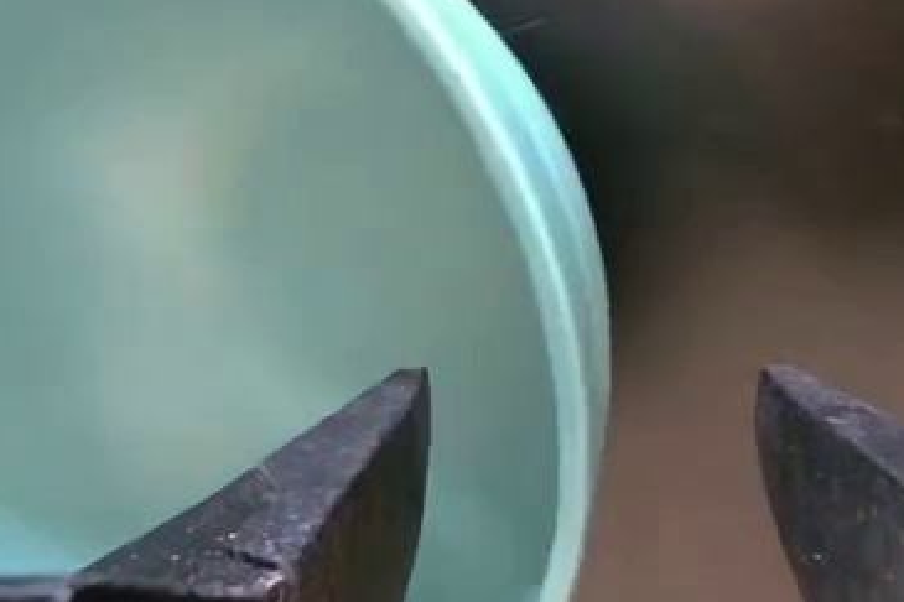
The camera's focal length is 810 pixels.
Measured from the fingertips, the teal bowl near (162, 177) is 11.2 cm away.
